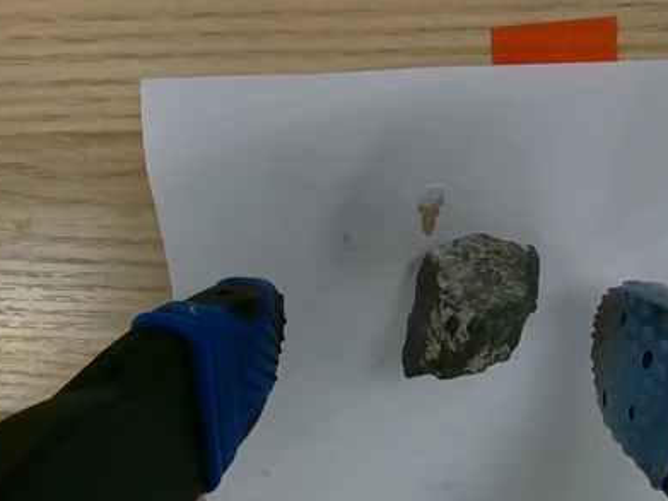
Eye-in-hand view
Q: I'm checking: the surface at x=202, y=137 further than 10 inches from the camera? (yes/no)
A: no
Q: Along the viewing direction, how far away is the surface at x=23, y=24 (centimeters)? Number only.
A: 12.1
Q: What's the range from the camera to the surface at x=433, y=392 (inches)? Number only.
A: 5.3
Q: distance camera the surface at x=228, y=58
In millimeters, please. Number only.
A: 118
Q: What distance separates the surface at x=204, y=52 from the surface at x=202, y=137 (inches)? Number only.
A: 0.6
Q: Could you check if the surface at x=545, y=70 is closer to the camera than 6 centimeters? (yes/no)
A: no
